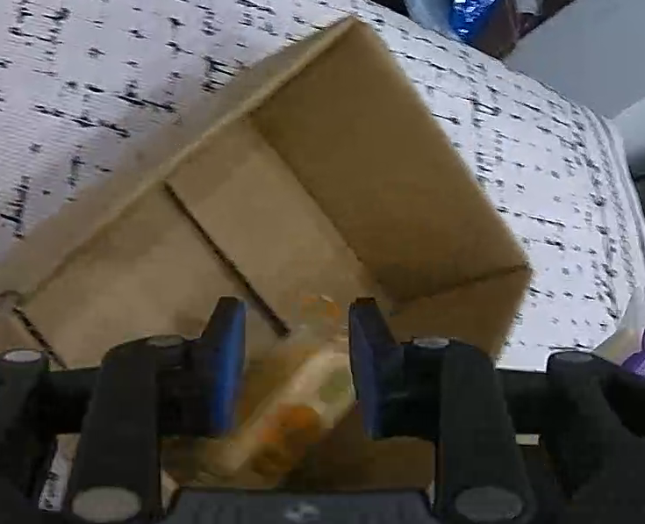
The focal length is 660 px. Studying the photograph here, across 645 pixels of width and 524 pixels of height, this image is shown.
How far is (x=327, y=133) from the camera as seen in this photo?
0.31 metres

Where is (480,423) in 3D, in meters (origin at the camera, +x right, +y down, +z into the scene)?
(0.020, 0.021, 0.082)

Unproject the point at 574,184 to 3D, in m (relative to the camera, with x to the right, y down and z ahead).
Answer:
(0.205, -0.058, 0.500)

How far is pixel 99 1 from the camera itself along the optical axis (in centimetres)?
30.1

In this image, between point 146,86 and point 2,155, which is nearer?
point 2,155

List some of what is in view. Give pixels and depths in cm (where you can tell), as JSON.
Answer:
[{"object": "orange cracker pack", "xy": [297, 405]}, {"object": "cardboard box", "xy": [270, 204], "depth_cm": 32.2}]

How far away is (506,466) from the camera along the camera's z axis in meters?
0.07

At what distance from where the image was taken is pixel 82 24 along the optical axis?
291mm

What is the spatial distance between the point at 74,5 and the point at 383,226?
193mm

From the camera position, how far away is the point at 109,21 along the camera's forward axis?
301 mm

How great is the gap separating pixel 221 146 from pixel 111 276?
9.0 centimetres

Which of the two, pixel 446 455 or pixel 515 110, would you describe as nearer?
pixel 446 455

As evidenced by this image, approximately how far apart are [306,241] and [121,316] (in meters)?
0.11

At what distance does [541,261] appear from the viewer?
452 millimetres

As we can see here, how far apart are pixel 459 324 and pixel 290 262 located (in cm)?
8.7

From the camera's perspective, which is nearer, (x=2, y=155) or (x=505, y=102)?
(x=2, y=155)

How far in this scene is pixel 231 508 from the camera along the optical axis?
6.5 cm

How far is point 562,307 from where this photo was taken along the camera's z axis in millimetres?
451
